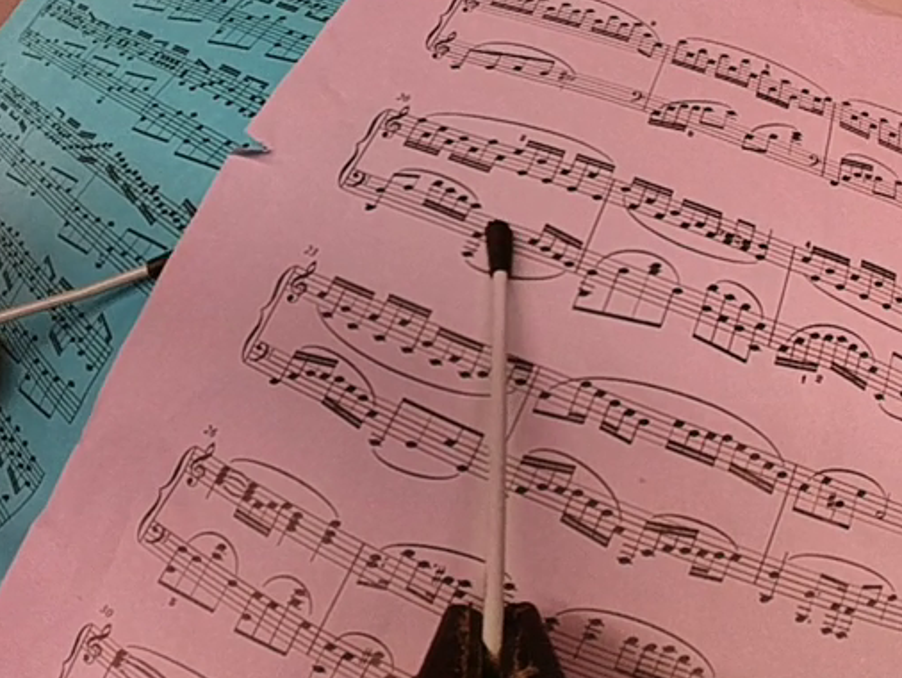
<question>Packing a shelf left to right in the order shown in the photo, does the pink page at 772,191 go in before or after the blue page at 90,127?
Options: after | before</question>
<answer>after</answer>
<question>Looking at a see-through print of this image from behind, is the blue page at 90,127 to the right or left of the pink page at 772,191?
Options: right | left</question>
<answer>right</answer>
